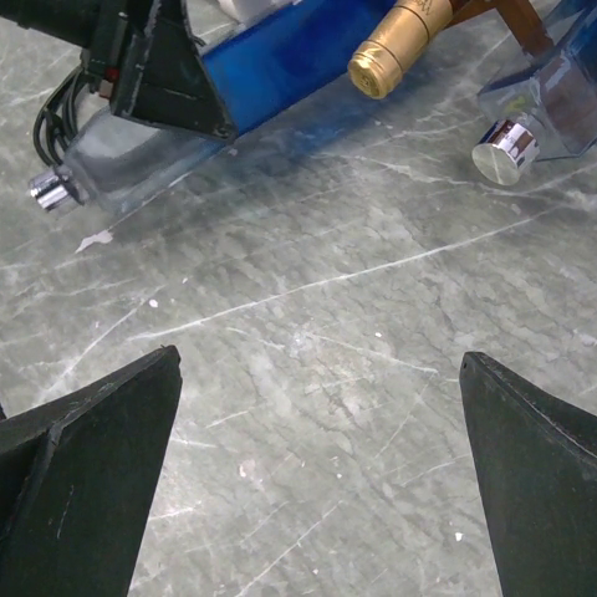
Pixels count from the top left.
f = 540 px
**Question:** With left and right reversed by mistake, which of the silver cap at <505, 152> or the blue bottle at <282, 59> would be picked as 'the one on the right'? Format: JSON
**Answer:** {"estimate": "the blue bottle"}

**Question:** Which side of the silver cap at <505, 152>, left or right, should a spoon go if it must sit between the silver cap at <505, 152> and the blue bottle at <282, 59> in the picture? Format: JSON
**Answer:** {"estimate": "left"}

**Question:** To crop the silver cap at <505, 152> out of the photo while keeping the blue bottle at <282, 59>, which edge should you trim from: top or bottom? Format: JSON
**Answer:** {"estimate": "bottom"}

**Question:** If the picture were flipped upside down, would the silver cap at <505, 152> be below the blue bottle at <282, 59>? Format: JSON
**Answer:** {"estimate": "no"}

